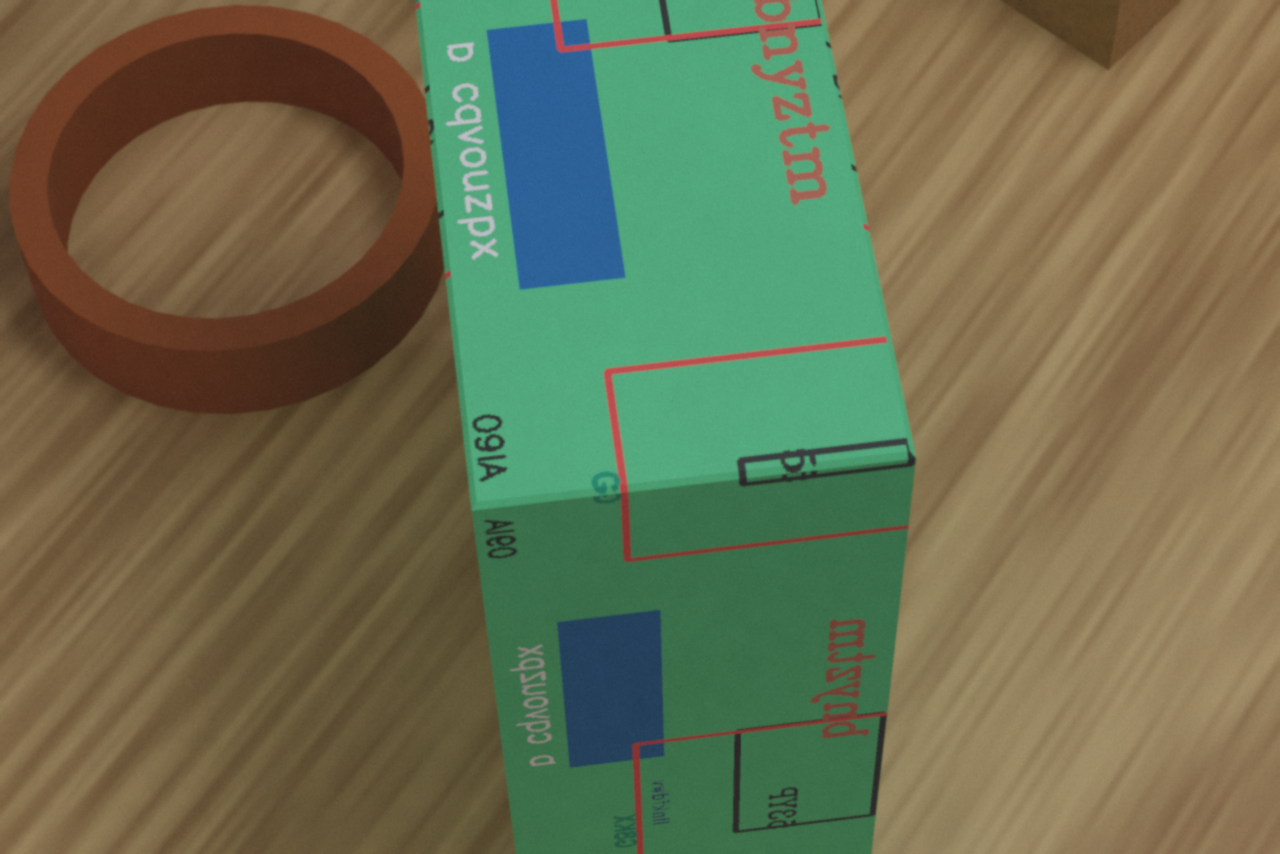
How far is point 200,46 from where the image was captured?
660 millimetres

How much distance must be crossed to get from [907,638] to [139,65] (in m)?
0.21

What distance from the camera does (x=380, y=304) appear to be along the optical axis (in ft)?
2.05

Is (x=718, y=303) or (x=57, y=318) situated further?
(x=57, y=318)

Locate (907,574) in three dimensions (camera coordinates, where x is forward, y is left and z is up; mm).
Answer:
(609, -54, -30)

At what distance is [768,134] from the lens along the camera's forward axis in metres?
0.43

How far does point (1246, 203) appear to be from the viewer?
25.89 inches

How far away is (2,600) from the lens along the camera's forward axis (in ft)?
2.00

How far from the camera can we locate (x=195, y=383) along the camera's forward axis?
2.045ft

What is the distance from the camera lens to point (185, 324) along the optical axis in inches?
24.26

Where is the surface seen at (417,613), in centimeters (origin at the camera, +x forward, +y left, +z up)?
(60.6, 4.5, -3.8)

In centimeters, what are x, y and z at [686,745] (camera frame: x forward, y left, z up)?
(46.7, -0.7, -5.0)

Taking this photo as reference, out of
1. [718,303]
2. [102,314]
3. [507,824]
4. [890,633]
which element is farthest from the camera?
[102,314]

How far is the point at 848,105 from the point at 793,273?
26.2cm

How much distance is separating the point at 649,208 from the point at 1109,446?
0.23m

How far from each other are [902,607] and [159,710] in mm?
150

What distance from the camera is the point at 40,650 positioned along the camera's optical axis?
0.60m

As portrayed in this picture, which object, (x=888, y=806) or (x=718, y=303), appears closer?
(x=718, y=303)

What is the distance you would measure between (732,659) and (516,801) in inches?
2.05

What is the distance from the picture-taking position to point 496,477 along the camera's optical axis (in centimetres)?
40.1

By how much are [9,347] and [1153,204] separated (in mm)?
251

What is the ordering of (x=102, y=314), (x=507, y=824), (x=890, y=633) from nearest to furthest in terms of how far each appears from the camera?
(x=890, y=633) < (x=507, y=824) < (x=102, y=314)

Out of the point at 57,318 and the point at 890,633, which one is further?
the point at 57,318
